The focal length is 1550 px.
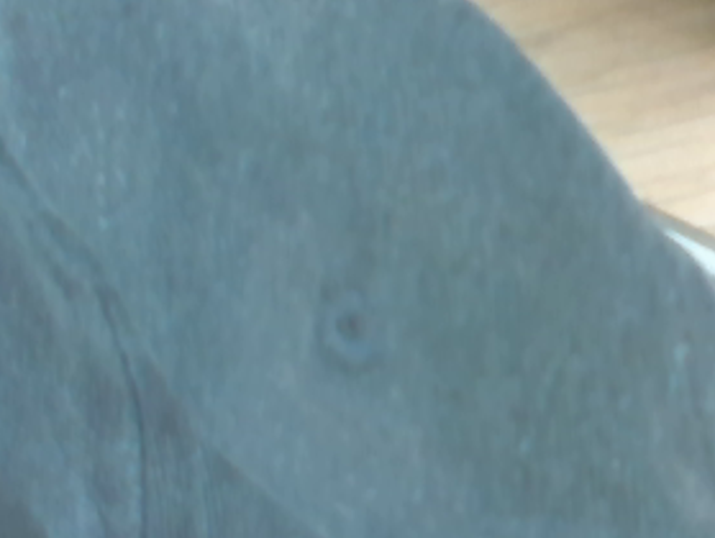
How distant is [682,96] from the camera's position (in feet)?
0.600

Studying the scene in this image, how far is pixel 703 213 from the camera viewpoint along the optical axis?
183 mm

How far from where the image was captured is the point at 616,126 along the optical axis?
0.600ft

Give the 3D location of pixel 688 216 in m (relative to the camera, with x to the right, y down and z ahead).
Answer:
(0.039, -0.006, 0.183)

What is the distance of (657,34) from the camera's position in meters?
0.183

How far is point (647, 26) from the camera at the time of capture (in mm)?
182

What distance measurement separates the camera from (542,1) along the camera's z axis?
18.3 centimetres

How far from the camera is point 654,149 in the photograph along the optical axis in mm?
183

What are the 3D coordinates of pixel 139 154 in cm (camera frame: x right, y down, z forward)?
(-2.3, -1.2, 16.3)

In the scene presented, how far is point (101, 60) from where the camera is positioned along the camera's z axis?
0.537ft

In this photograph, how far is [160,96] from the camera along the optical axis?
16.4 cm
